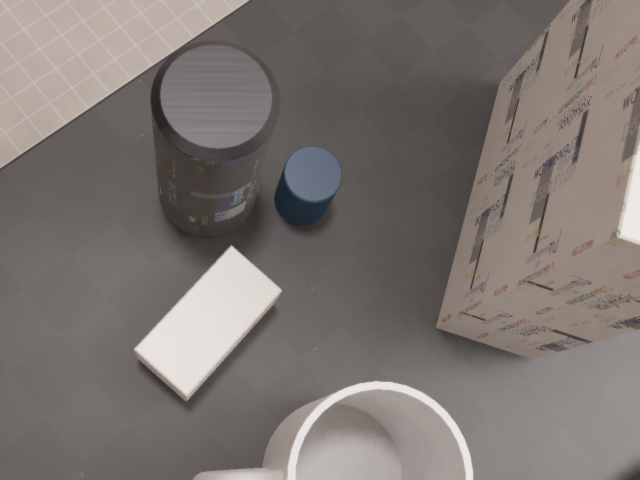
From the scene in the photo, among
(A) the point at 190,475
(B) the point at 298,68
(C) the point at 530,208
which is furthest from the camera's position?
(B) the point at 298,68

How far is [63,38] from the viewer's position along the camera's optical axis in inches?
57.29

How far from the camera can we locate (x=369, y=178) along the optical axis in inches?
19.64

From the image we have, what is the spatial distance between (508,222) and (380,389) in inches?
4.23

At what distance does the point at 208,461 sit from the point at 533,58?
271mm

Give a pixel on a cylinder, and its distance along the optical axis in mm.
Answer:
(307, 185), 441 mm

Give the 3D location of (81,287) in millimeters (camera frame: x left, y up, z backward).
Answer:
(125, -25, -460)

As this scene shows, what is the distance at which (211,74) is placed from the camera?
35.6cm

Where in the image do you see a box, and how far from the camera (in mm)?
(207, 323), 424 mm

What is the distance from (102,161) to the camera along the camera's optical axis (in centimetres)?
47.7

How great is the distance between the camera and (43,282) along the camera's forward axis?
0.46m

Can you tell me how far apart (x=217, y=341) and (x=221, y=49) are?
0.14m

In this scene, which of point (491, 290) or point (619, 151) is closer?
point (619, 151)

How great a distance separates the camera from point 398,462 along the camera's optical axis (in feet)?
1.51

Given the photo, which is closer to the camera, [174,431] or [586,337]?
[586,337]

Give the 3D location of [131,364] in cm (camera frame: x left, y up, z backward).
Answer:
(9.8, -6.5, -45.4)

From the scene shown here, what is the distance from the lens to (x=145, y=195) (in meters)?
0.48

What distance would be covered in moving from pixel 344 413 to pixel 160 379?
0.321 feet

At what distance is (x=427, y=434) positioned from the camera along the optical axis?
39.4 centimetres
